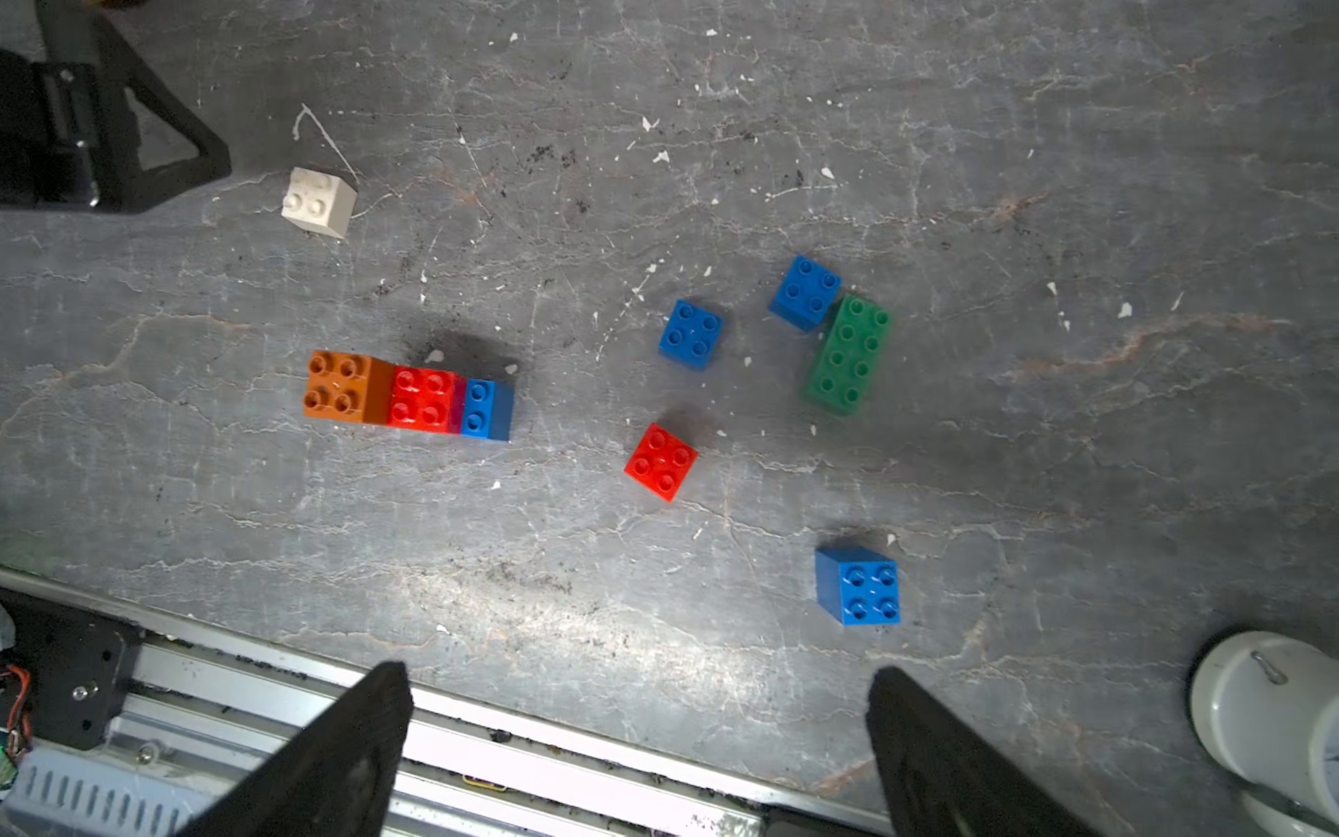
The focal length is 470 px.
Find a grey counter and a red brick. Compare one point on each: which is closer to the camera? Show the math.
Grey counter: at (1015, 181), depth ≈ 31.1 cm
Red brick: at (660, 461), depth ≈ 26.6 cm
Compare the depths: 26.6 < 31.1
Closer to the camera: red brick
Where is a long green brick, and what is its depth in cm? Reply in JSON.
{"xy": [848, 354], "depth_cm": 28.7}
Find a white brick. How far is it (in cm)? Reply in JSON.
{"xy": [320, 202], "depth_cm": 30.1}
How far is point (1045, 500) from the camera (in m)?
0.30
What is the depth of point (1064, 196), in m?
0.31
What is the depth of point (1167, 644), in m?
0.29
